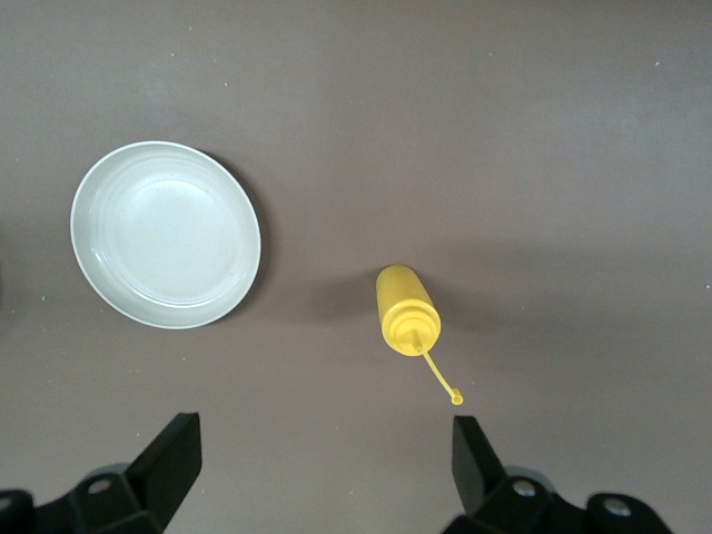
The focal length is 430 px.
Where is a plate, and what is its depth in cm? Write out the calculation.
Position in the image: (164, 225)
Edge pixels: (95, 164), (236, 305)
Size in the image = √((236 − 95)² + (305 − 164)²) = 199 px
Actual size ≈ 19.9 cm
Depth = focal length × actual size / size in the image = 430 × 19.9 / 199 = 43.0 cm
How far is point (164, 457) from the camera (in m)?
0.122
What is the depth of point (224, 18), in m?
0.418
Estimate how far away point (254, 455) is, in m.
0.538
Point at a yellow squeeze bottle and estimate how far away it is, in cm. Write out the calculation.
Position in the image: (408, 316)
Edge pixels: (390, 345), (439, 331)
Size in the image = √((439 − 390)² + (345 − 331)²) = 51 px
Actual size ≈ 4.0 cm
Depth = focal length × actual size / size in the image = 430 × 4.0 / 51 = 33.7 cm
